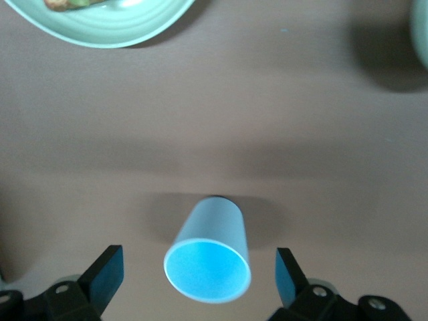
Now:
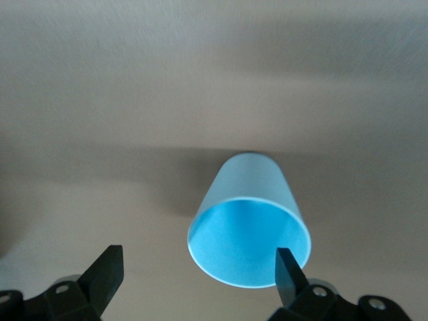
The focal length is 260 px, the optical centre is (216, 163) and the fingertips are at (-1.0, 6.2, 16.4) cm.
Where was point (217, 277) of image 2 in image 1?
[186, 293]
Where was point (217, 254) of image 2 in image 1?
[188, 277]
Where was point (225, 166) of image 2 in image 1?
[195, 207]
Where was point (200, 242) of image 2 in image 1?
[174, 267]
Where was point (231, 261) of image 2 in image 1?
[199, 283]
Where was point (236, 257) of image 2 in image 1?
[203, 278]
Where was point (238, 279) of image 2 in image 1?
[203, 296]
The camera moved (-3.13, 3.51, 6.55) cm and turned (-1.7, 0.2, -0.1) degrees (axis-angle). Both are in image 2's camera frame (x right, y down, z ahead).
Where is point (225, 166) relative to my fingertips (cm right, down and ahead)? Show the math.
Match in image 1: (195, 207)
Lens distortion: small
With the camera's turn undone = (195, 207) rotated by (1.7, -0.2, 0.1) degrees = (194, 199)
Disparity in y = 199 - 166 = 33 px
Pixels from centre = 199 - 163 = 36 px
Depth = (focal length * move down - pixels from centre * move ahead) / disparity = (260 * 3.51 - 36 * 6.55) / 33 = (912.6 - 235.8) / 33 = 676.8 / 33 = 20.5 cm
Right of the camera = (x - centre x) * depth / focal length = (225 - 216) * 20.5 / 260 = 0.7 cm
Down from the camera = (y - centre y) * depth / focal length = (166 - 163) * 20.5 / 260 = 0.2 cm
Offset = (right, down, depth) - fingertips = (0.7, 0.2, 20.5) - (-1.0, 6.2, 16.4) = (1.7, -6.0, 4.1) cm
If I closed now, would that point be between the fingertips? no
